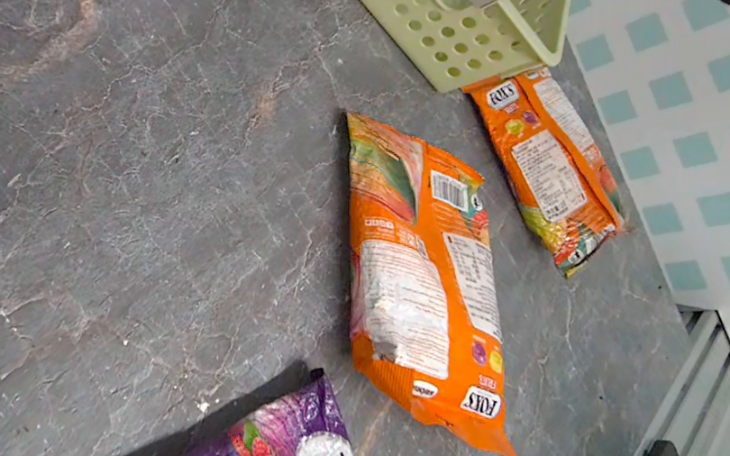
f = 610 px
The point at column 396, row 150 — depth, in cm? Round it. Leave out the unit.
39

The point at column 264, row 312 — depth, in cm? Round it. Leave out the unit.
31

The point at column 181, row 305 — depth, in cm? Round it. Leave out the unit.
28

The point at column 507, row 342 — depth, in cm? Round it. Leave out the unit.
47

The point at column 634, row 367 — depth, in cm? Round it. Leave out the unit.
60

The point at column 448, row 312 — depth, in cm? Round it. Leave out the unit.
37

